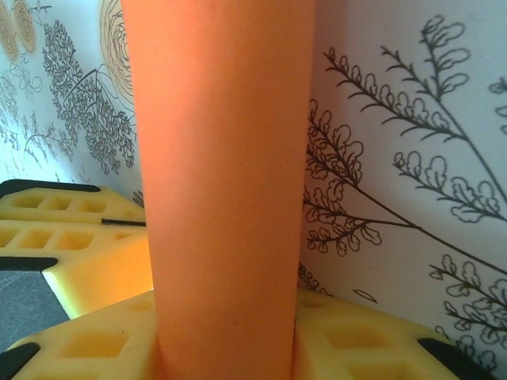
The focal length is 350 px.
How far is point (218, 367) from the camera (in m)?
0.061
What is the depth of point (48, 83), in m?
0.180
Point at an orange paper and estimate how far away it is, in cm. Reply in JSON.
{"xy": [219, 24], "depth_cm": 4.3}
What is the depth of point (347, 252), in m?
0.074
